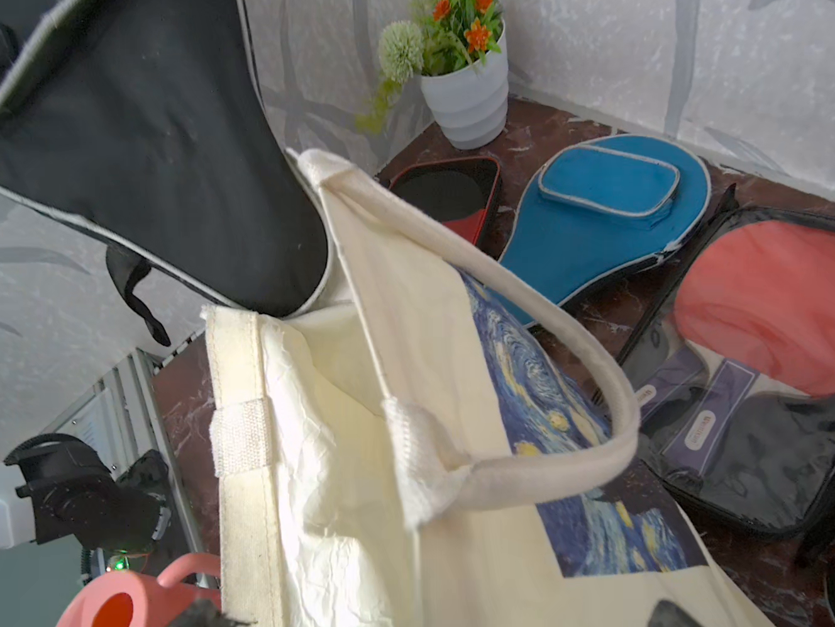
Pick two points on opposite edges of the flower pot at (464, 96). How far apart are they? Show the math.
Actual span ≈ 10.3 cm
Edge pixels: (465, 68), (501, 131)
Span in pixels = √((501 − 465)² + (131 − 68)²) = 73 px
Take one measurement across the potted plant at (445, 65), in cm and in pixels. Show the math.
Actual span ≈ 17.1 cm
Edge pixels: (377, 52), (507, 77)
Span in pixels = √((507 − 377)² + (77 − 52)²) = 132 px
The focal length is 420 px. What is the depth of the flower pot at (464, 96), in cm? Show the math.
Depth = focal length × actual span ÷ span in pixels = 420 × 10.3 ÷ 73 = 59.3 cm
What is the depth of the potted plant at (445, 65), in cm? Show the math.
Depth = focal length × actual span ÷ span in pixels = 420 × 17.1 ÷ 132 = 54.4 cm
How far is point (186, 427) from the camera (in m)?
0.58
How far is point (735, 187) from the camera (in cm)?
45.6
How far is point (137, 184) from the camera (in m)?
0.25
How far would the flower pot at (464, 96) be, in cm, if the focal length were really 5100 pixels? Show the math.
Depth = focal length × actual span ÷ span in pixels = 5100 × 10.3 ÷ 73 = 719.6 cm
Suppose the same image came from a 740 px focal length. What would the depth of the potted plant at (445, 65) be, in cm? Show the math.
Depth = focal length × actual span ÷ span in pixels = 740 × 17.1 ÷ 132 = 95.9 cm
